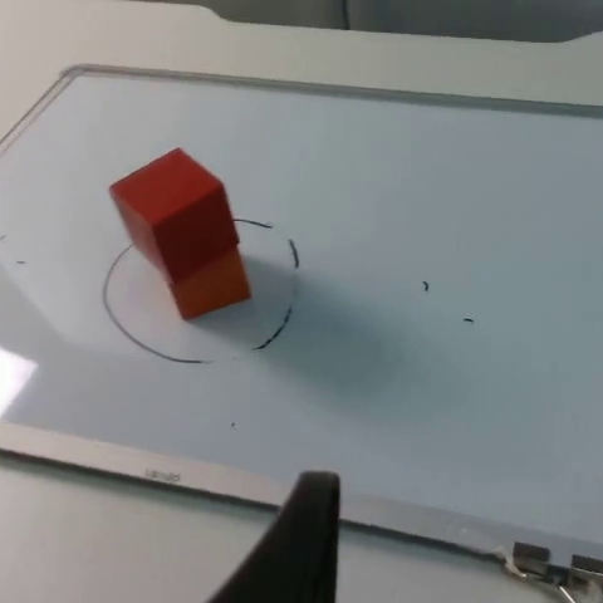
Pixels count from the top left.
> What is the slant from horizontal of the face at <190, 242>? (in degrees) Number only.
86
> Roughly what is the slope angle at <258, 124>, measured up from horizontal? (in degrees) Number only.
1
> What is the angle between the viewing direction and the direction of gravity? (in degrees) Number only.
44
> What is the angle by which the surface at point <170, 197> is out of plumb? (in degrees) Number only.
88
